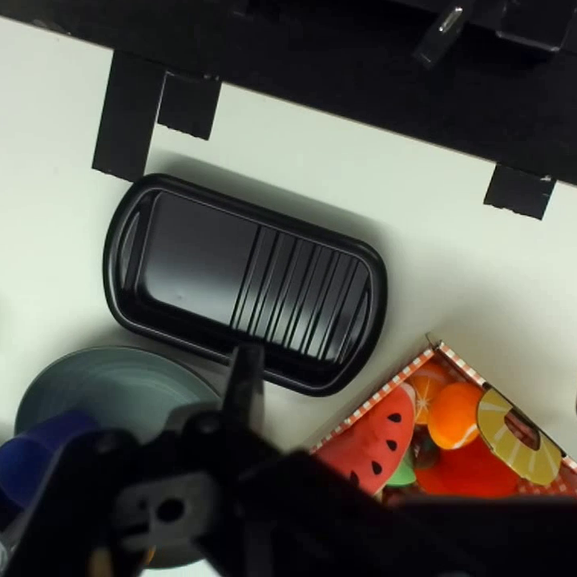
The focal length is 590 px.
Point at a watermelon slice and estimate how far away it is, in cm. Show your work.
Position in the image: (365, 453)
Edge pixels: (358, 420), (396, 468)
Size in the image = √((396 − 358)² + (468 − 420)²) = 61 px
Physical size ≈ 4.6 cm
Depth = focal length × physical size ÷ size in the image = 590 × 4.6 ÷ 61 = 44.5 cm
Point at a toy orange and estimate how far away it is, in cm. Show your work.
Position in the image: (453, 407)
Edge pixels: (450, 448), (458, 382)
Size in the image = √((458 − 450)² + (448 − 382)²) = 66 px
Physical size ≈ 5.2 cm
Depth = focal length × physical size ÷ size in the image = 590 × 5.2 ÷ 66 = 46.5 cm
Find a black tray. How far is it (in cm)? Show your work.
Position in the image: (229, 275)
Edge pixels: (106, 238), (379, 334)
Size in the image = √((379 − 106)² + (334 − 238)²) = 289 px
Physical size ≈ 26.1 cm
Depth = focal length × physical size ÷ size in the image = 590 × 26.1 ÷ 289 = 53.3 cm
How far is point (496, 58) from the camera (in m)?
1.15
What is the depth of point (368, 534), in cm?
8.0
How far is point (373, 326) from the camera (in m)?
0.52
